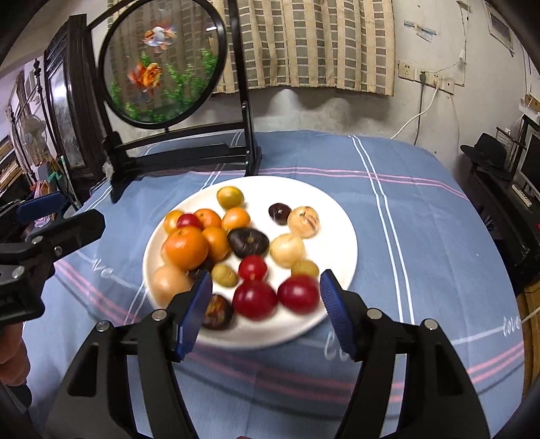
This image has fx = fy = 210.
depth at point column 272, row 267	23.4 cm
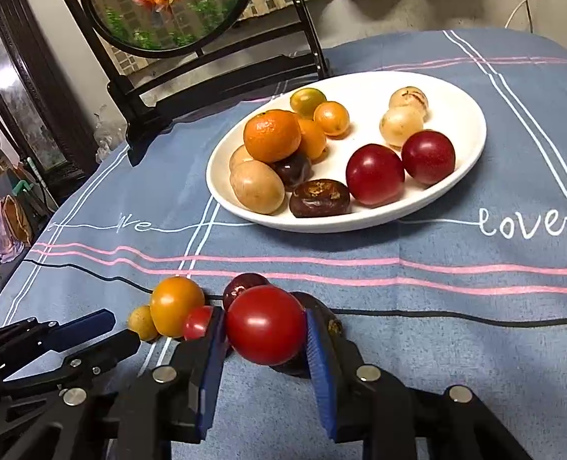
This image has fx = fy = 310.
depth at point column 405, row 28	80.8 cm
